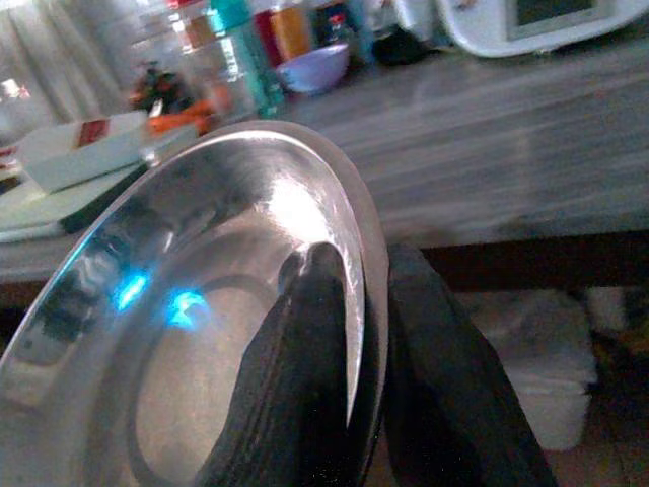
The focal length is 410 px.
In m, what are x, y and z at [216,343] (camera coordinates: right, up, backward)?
(-0.040, -0.039, -0.155)

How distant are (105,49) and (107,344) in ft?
3.602

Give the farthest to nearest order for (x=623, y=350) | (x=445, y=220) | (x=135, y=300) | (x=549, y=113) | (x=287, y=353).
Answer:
(x=623, y=350) > (x=549, y=113) > (x=445, y=220) > (x=135, y=300) > (x=287, y=353)

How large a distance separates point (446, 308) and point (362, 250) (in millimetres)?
23

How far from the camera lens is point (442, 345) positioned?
63 millimetres

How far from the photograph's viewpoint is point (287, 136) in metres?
0.128

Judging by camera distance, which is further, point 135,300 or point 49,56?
point 49,56

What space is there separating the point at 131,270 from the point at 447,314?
157mm

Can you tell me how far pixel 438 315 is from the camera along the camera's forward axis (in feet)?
0.220

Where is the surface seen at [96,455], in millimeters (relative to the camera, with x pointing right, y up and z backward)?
(-86, -81, -157)

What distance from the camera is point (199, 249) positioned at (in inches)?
7.07

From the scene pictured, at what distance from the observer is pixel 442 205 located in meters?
0.316

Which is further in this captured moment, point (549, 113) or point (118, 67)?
point (118, 67)

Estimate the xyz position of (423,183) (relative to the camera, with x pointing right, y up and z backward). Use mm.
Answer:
(85, 49, -351)

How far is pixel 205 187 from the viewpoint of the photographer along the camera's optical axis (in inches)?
6.63

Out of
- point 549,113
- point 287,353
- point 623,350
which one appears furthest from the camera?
point 623,350

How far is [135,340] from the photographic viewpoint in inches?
7.04

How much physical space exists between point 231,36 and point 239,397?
2.336 feet

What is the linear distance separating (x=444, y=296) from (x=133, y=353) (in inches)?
5.99

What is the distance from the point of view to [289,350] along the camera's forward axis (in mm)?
62

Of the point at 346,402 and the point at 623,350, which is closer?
the point at 346,402

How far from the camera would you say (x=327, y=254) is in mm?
85
